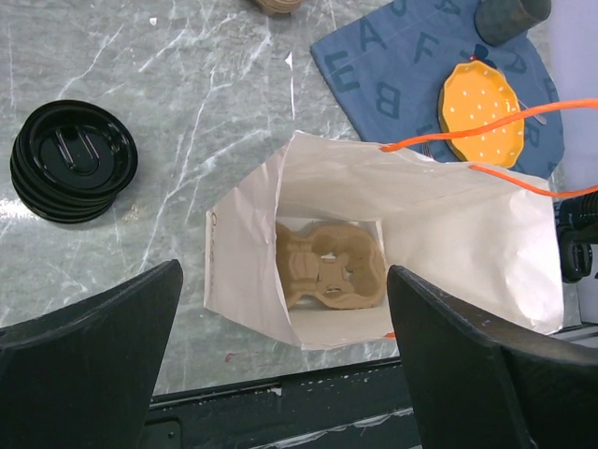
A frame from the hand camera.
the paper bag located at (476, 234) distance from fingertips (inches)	9.3
